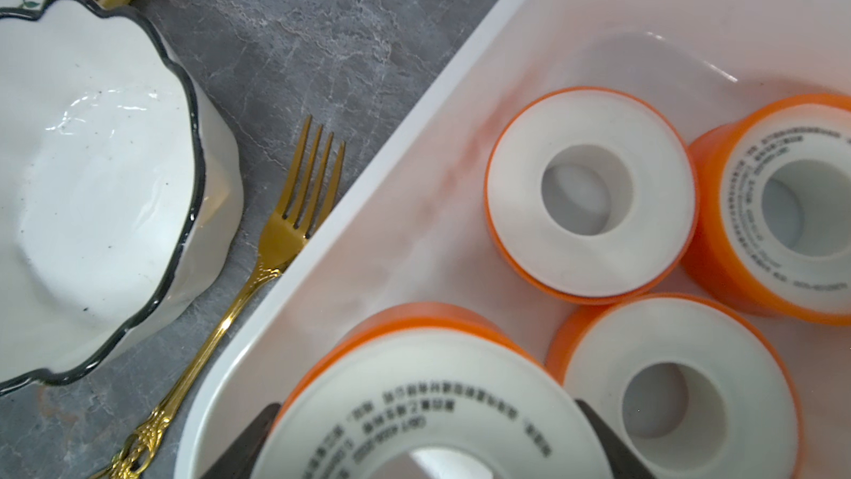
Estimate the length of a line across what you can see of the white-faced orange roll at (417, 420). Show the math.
True span ≈ 5.5 cm
Opposite edges: (277, 420), (586, 420)
Span in the image = 586 − 277 = 309 px
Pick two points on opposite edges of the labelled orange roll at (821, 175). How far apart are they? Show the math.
True span ≈ 7.0 cm
Opposite edges: (812, 321), (827, 94)
Span in the image = √((827 − 812)² + (321 − 94)²) = 227 px
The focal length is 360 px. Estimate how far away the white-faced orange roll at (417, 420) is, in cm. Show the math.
Depth = focal length × true span ÷ span in the image = 360 × 5.5 ÷ 309 = 6.4 cm
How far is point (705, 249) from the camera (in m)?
0.12
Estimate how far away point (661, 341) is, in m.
0.12
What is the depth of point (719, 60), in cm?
14.4
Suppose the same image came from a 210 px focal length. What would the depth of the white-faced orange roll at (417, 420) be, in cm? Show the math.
Depth = focal length × true span ÷ span in the image = 210 × 5.5 ÷ 309 = 3.7 cm
